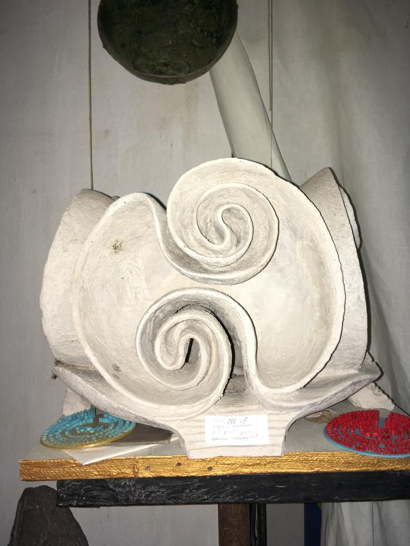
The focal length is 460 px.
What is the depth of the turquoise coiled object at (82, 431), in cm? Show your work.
Opposite edges: (40, 437), (135, 422)
Real span ≈ 13.3 cm
Span in the image = √((135 − 40)² + (437 − 422)²) = 96 px
Depth = focal length × real span / span in the image = 460 × 13.3 / 96 = 63.7 cm
